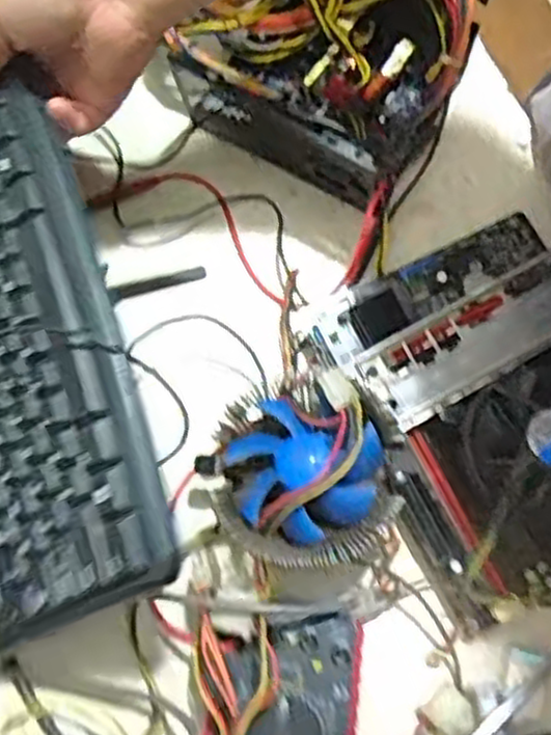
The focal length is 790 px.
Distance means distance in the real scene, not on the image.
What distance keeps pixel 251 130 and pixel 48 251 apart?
0.187 m

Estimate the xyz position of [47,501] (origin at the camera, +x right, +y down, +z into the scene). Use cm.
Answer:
(-11.1, 6.5, 39.1)

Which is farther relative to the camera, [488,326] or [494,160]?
[494,160]

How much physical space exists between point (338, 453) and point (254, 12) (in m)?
0.305

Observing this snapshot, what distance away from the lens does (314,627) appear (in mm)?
433

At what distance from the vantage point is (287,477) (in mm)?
432

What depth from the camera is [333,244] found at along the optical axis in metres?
0.526

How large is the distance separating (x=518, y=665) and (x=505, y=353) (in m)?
0.174

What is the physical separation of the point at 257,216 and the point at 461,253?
0.137m

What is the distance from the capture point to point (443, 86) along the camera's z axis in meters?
0.519

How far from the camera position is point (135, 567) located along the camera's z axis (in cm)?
36.2

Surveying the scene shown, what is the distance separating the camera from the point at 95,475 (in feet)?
1.218

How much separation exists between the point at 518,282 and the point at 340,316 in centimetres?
10.9

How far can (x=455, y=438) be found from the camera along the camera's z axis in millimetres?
451

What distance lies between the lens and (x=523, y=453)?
431mm

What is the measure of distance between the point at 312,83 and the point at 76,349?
0.268 m

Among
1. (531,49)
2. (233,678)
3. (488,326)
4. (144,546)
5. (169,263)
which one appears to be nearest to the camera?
(144,546)

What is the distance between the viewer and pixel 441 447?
0.451 metres

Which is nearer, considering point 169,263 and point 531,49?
point 169,263

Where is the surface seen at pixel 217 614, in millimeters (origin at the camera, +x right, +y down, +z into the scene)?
(-30, 128, 417)

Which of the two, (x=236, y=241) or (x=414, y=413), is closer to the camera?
(x=414, y=413)

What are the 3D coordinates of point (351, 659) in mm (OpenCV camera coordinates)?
(41, 157, 431)

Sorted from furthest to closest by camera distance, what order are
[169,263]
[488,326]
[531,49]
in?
[531,49] > [169,263] > [488,326]
